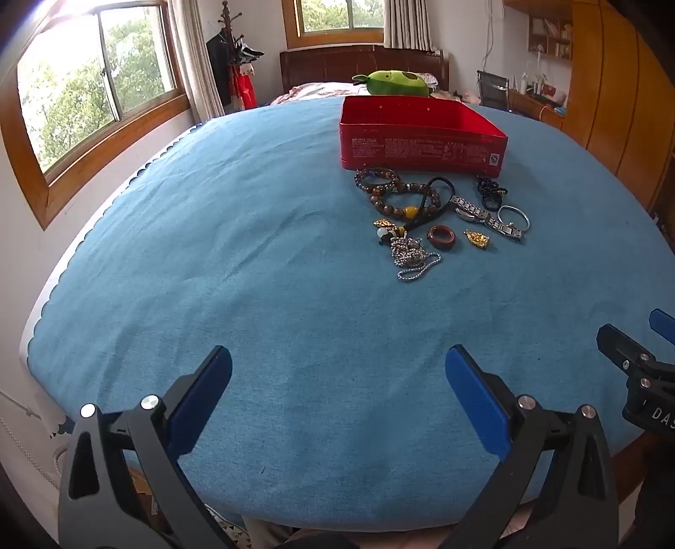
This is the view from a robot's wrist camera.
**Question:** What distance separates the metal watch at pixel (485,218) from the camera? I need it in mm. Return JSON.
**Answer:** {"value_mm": 254}

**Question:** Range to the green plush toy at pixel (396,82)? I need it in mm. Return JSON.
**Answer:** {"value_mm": 557}

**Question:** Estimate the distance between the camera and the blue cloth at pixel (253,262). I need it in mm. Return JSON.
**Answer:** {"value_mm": 243}

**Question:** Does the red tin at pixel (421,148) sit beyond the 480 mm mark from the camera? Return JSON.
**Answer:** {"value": false}

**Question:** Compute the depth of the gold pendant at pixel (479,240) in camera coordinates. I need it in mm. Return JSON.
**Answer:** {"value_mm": 237}

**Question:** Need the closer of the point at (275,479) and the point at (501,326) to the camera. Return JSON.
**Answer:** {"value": "point at (275,479)"}

